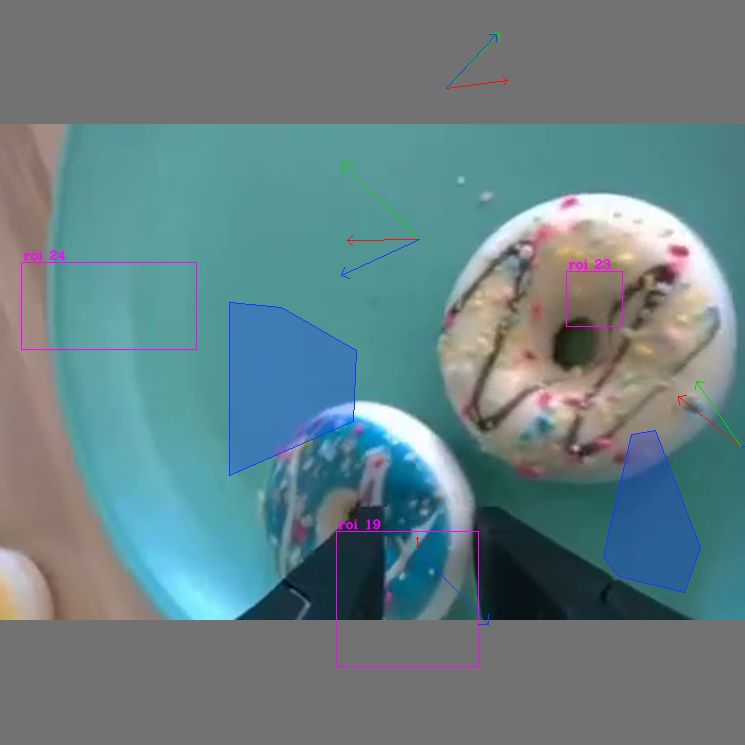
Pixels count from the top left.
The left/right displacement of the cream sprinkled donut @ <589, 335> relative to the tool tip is 2.3 centimeters right.
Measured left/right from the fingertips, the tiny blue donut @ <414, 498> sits 0.5 centimeters left.
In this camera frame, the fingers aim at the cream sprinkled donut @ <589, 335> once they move up.
